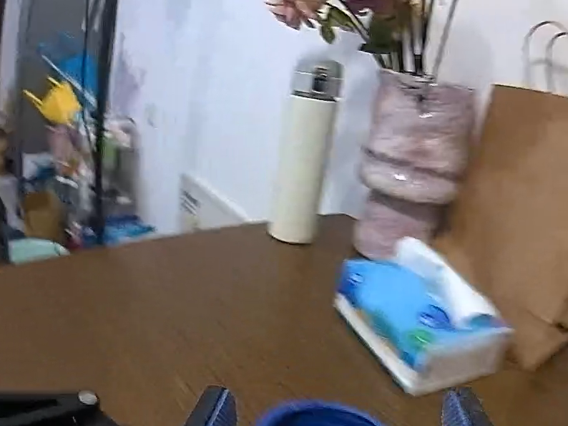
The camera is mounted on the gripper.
**For grasp planning: is the width of the flower vase more than 70 millimeters? Return a boolean.**
True

**In the photo, compared with the tissue box @ (x=431, y=329), is the flower vase down or up?**
Up

**Is the tissue box @ (x=431, y=329) over 200 millimeters wide? Return a boolean.**
False

